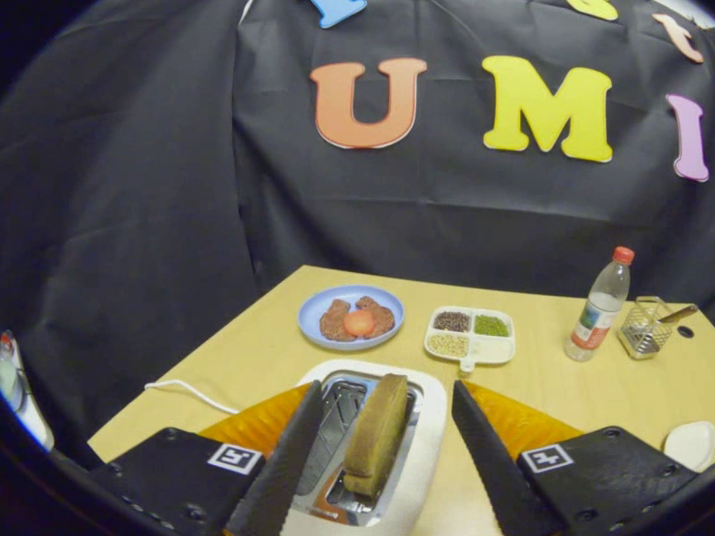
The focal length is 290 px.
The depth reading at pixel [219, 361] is 17 inches.
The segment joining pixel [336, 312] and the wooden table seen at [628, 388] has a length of 22 inches.
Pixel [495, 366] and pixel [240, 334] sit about 18 inches from each other.
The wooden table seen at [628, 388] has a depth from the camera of 11 inches.
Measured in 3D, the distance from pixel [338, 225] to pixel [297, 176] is 8 inches.
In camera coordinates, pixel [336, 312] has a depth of 22 inches.
